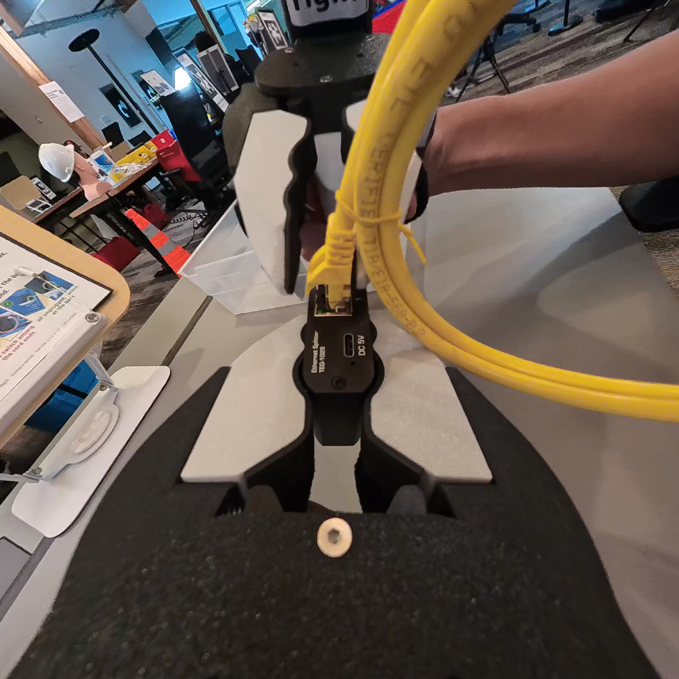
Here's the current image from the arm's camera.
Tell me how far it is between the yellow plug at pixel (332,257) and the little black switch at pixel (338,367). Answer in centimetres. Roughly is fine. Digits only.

3

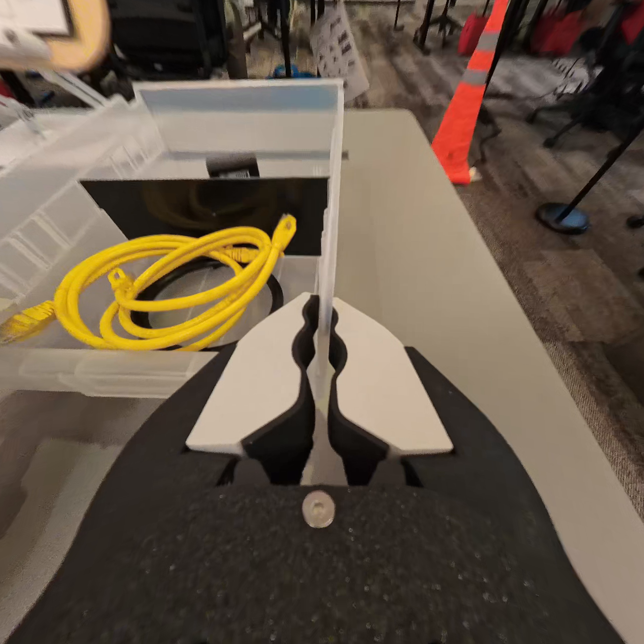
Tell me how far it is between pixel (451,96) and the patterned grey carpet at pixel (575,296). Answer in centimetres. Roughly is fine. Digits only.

225

